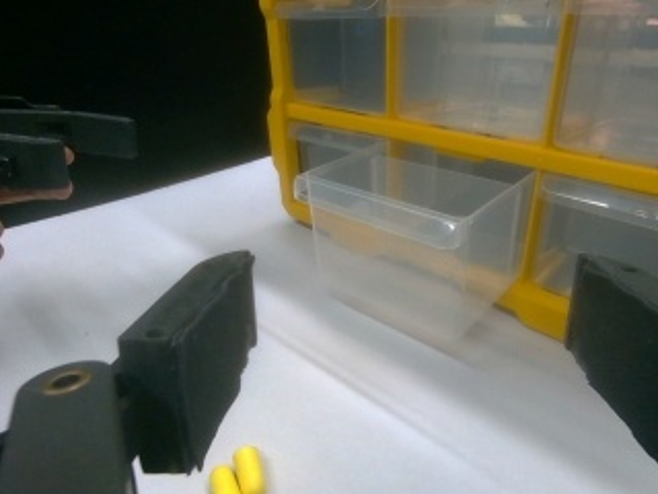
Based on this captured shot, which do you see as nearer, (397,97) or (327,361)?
(327,361)

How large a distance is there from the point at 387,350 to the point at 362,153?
0.14 m

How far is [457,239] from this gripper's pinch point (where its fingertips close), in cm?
10.8

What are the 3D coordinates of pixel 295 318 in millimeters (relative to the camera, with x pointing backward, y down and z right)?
(-326, 51, -23)

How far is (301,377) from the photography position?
273mm

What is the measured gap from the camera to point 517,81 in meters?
0.26

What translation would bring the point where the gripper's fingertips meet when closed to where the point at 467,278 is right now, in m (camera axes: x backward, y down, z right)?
(-0.122, 0.011, 0.055)

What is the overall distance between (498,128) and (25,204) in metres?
0.49

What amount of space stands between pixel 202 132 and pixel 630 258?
0.53 metres

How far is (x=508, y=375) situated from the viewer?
0.855 ft

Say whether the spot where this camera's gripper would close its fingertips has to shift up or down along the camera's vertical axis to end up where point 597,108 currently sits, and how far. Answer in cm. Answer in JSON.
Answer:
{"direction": "up", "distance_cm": 8.3}

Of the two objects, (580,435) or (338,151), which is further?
(338,151)

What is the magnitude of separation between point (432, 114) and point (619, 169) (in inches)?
5.18

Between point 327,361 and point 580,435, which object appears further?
point 327,361

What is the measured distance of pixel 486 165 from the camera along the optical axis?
0.946ft

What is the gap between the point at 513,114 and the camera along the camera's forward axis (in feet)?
0.88

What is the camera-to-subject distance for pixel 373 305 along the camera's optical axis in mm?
295

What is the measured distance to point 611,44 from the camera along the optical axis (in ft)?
0.71

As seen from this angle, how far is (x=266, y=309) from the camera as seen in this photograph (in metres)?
0.34

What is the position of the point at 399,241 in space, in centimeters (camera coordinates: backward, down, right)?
(-24.9, -0.3, 4.0)

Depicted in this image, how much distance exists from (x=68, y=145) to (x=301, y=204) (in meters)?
0.20

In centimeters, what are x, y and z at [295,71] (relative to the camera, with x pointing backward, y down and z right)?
(-40.7, -15.9, -3.0)

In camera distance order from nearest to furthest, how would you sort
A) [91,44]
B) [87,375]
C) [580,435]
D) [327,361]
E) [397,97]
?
[87,375] < [580,435] < [327,361] < [397,97] < [91,44]

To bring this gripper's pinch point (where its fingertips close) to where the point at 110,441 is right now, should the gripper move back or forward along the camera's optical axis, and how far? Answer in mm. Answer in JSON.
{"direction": "back", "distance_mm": 58}

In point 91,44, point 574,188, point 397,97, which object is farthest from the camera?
point 91,44

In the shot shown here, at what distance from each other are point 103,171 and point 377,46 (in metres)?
0.37

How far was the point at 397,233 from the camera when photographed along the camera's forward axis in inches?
9.02
